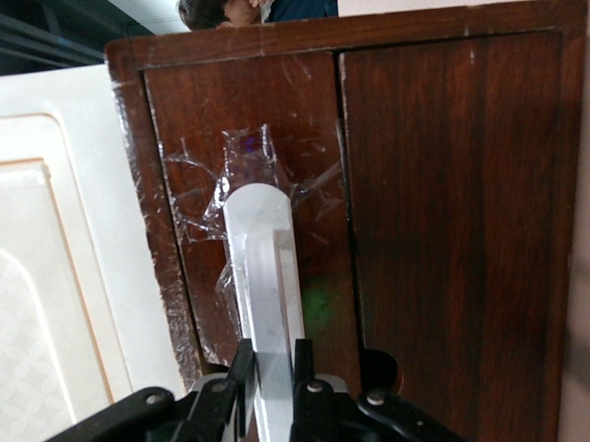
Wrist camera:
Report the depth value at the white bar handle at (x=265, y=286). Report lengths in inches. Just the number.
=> 5.5
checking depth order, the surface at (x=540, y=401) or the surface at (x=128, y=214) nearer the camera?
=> surface at (x=128, y=214)
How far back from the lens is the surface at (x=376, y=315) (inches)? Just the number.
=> 7.2
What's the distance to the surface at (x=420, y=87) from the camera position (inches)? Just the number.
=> 6.1
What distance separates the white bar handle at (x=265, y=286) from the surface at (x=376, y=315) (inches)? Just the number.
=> 2.8
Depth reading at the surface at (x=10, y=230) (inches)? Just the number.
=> 6.5
